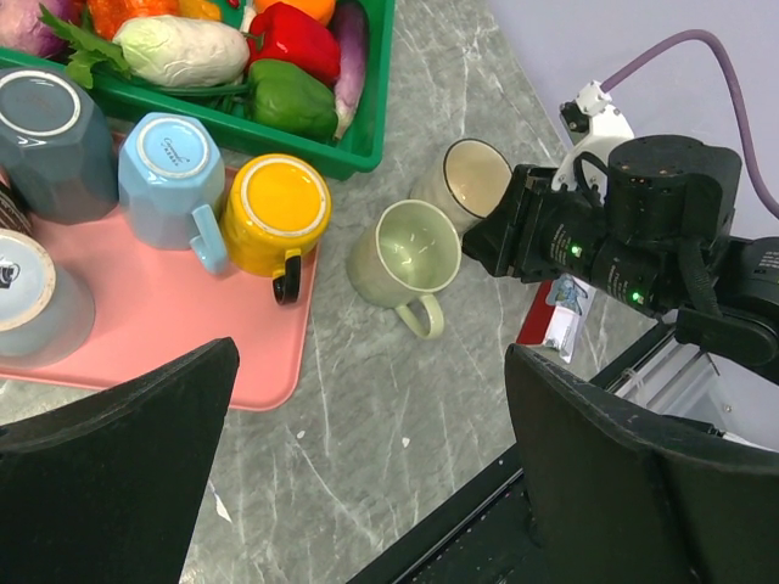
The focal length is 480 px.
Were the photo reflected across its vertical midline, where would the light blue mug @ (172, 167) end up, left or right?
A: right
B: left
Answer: A
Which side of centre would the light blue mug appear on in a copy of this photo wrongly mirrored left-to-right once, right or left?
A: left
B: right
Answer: B
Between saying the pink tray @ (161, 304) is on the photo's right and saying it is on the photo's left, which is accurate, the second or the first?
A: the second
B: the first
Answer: A
